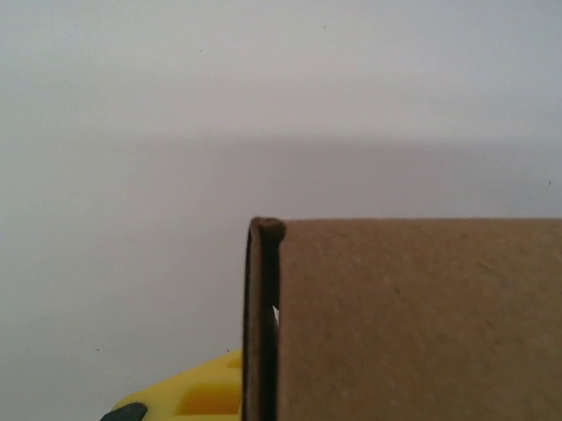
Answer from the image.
How much distance separates the camera from the doubled-over cardboard wall at 429,336, in centimetres? Say it as you would aloud. Answer: five centimetres
the depth at the spot at 13,200, in centimetres? Say it as you would aloud. Answer: twenty-one centimetres
Estimate depth: the spot at 380,79. Measure in centimetres. Say it as you would aloud. Answer: thirty-three centimetres
Give the depth of the spot at 32,365 relative to the camera. Measure in centimetres. Say it as you would aloud. Answer: seventeen centimetres
Looking at this photo, is the spot at 545,288 or the spot at 220,50 farther from where the picture was taken? Answer: the spot at 220,50
What distance separates the spot at 437,244 from the camera, in centimetres? Say it as you would aloud. Answer: six centimetres
How far does the spot at 40,2 lie from the point of view of this shot, in centimetres? Say it as you would aloud. Answer: twenty-eight centimetres
